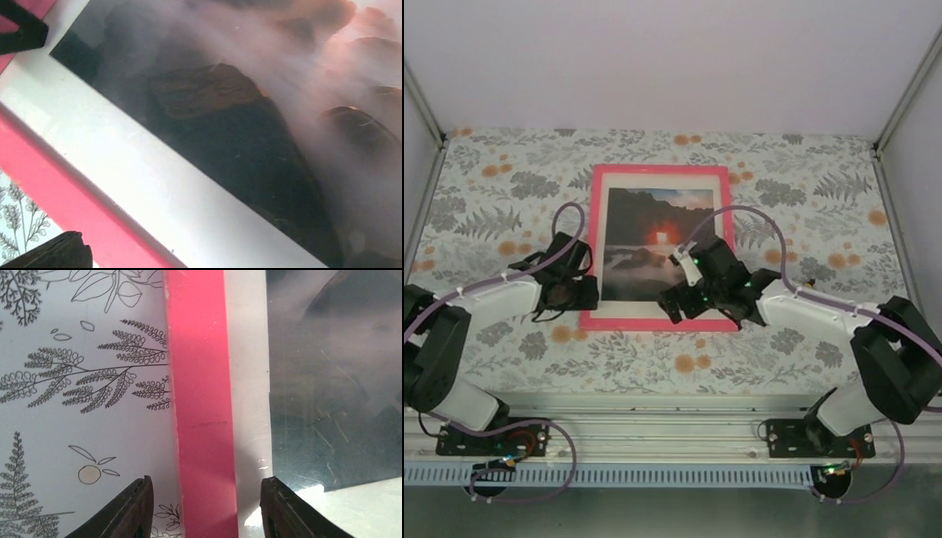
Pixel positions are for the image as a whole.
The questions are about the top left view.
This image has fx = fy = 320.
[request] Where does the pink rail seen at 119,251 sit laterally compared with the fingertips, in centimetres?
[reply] 6.1 left
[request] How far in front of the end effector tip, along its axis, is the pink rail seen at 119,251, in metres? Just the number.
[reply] 0.045
